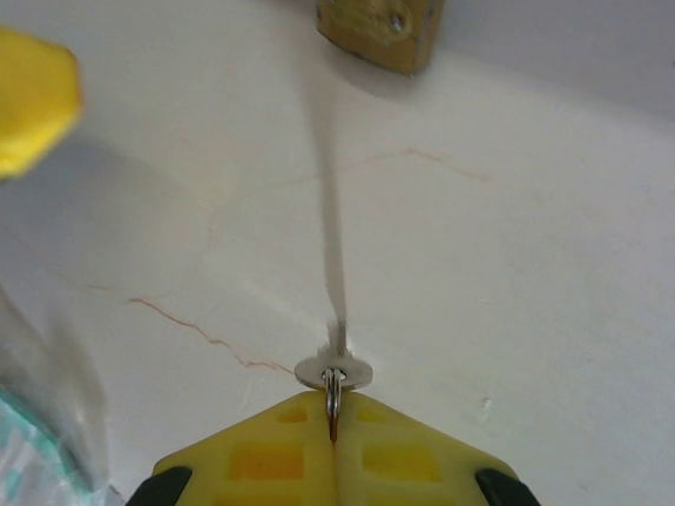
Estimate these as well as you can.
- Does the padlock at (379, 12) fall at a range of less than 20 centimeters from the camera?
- Yes
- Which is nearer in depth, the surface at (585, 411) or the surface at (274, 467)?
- The surface at (274, 467)
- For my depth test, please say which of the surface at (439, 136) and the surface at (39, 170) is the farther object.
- The surface at (39, 170)
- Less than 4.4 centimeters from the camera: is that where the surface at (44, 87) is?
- No
